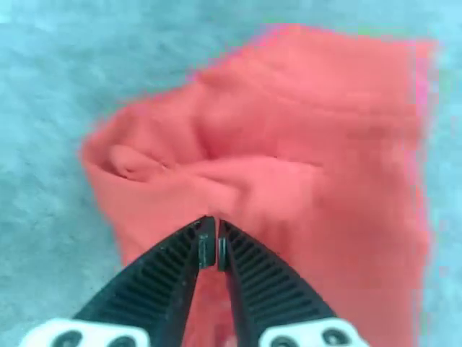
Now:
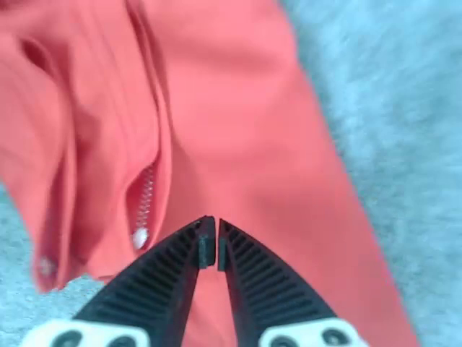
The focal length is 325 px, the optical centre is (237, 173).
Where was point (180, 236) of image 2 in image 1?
on the gripper
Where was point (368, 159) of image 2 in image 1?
[428, 301]
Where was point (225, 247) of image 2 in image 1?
on the gripper
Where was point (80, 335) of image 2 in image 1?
on the gripper
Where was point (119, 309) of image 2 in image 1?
on the gripper
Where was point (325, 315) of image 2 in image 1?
on the gripper
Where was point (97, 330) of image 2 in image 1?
on the gripper
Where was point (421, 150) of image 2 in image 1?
out of view
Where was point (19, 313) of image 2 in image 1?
out of view
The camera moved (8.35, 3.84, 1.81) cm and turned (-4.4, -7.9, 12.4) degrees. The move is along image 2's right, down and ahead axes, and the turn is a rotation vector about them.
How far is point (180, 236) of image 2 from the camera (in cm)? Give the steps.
In image 1: it moves with the camera, so can't triangulate
Depth ≈ 11.6 cm
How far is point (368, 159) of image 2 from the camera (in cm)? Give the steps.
In image 1: (428, 301)
Lens distortion: small
Corrected for the turn = (428, 301) rotated by (4.4, 7.9, -12.4) degrees = (511, 233)
Parallax in x = 511 - 368 = 143 px
Pixels from centre = 511 - 237 = 274 px
Depth = (focal length * move right - pixels from centre * move ahead) / parallax = (325 * 8.35 - 274 * 1.81) / 143 = (2713.75 - 495.94) / 143 = 2217.81 / 143 = 15.5 cm
